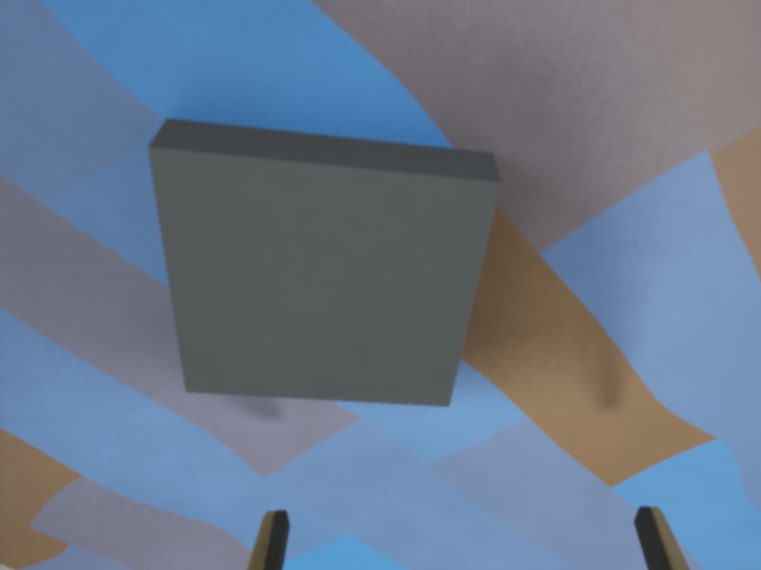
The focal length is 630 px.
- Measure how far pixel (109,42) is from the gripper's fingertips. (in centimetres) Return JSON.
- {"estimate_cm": 10.2}
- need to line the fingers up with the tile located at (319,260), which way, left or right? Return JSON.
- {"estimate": "left"}
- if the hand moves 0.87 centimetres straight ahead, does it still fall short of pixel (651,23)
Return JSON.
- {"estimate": true}
